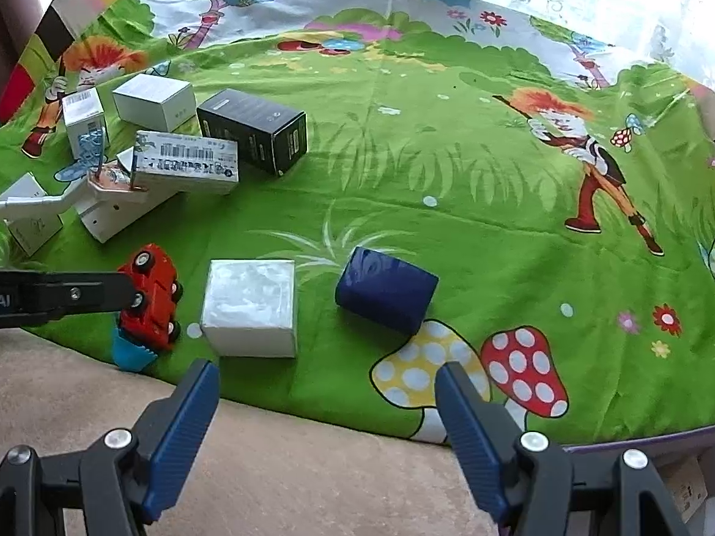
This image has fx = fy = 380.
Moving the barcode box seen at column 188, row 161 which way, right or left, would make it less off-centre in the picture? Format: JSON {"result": "right"}
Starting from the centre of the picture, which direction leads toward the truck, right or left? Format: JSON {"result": "left"}
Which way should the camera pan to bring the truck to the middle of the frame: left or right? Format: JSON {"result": "left"}
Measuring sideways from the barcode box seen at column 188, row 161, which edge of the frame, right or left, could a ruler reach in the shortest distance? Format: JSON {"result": "left"}
